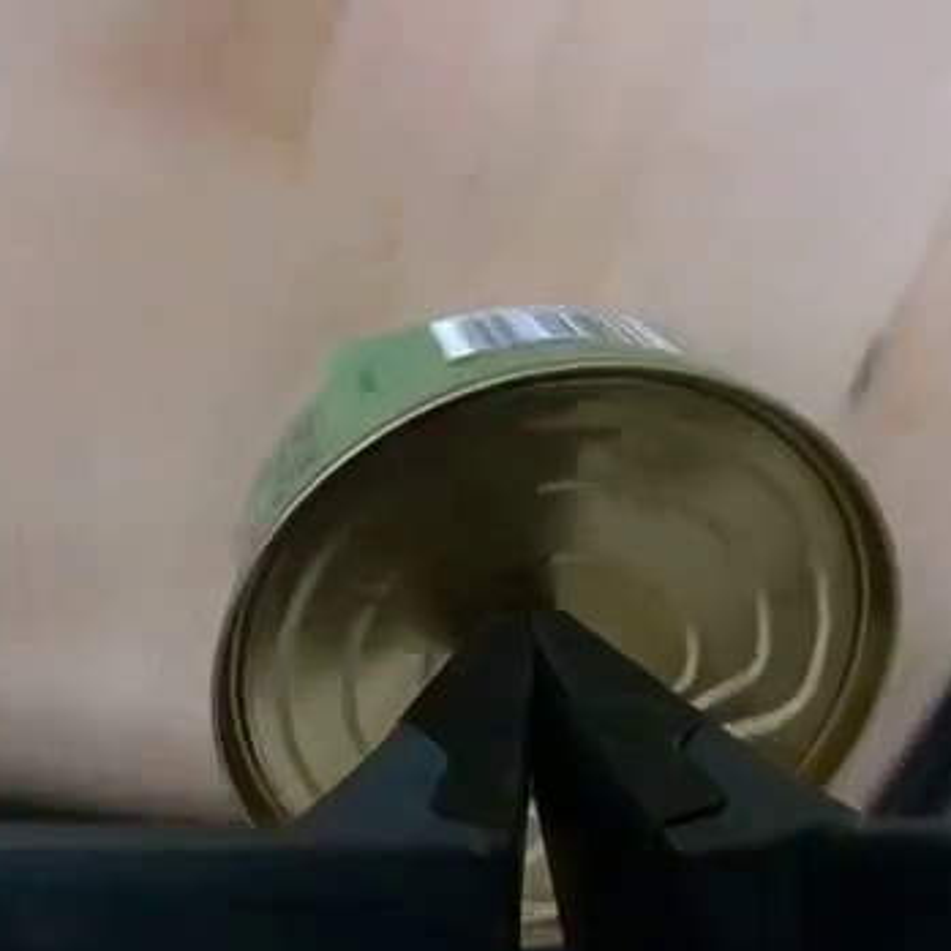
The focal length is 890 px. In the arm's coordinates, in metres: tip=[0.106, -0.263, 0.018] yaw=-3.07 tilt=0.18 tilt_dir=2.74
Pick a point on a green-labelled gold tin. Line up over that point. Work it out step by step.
Green-labelled gold tin: at (562, 589)
Going straight down, the gripper lands at: (484, 537)
Offset right in the picture ≈ 0.004 m
Offset up in the picture ≈ 0.006 m (as if seen from straight overhead; perspective puts the point's pixel below the landing spot)
Picture right, in the arm's axes = (cos(yaw), sin(yaw)) = (cos(-3.07), sin(-3.07)) = (-0.997, -0.072)
Picture up, in the arm's axes = (-sin(yaw), cos(yaw)) = (0.072, -0.997)
Move = offset right × picture right + offset up × picture up = 0.004 × (-0.997, -0.072) + 0.006 × (0.072, -0.997) = (-0.004, -0.006) m
New position = tip + move = (0.106, -0.263) + (-0.004, -0.006) = (0.102, -0.269) m
Distance to move = √((-0.004)² + (-0.006)²) = 0.007 m
Lined up to begin with (within 0.02 m)? 0.007 < 0.02, so yes
